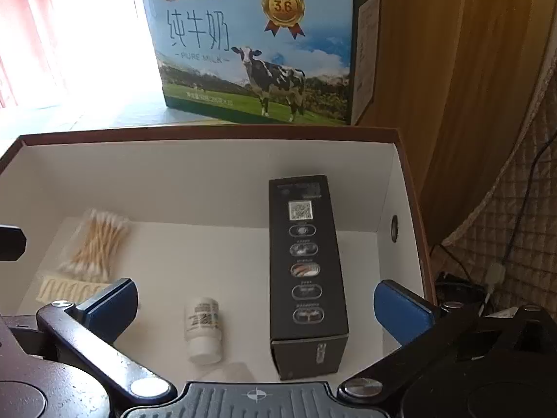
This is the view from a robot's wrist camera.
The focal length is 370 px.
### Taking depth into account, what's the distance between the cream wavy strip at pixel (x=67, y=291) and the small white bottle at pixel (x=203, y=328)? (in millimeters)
~118 mm

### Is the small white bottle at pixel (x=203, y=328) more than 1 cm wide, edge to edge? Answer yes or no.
Yes

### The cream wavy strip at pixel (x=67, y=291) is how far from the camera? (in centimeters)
~26.4 cm

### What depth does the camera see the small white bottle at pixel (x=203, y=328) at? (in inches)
~10.1 in

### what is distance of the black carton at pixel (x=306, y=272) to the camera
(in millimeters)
~219 mm

